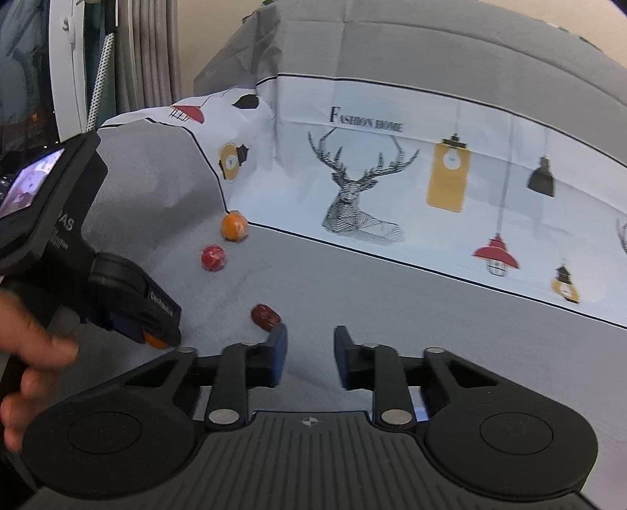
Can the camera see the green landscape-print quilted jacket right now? No.
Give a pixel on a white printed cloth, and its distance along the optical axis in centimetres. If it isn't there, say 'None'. (372, 188), 46.3 centimeters
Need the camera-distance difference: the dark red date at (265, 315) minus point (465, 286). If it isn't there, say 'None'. -5.9 centimeters.
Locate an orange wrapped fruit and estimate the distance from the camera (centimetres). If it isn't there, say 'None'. (234, 225), 39.5 centimeters
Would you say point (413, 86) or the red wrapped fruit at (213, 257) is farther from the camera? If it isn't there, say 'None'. Point (413, 86).
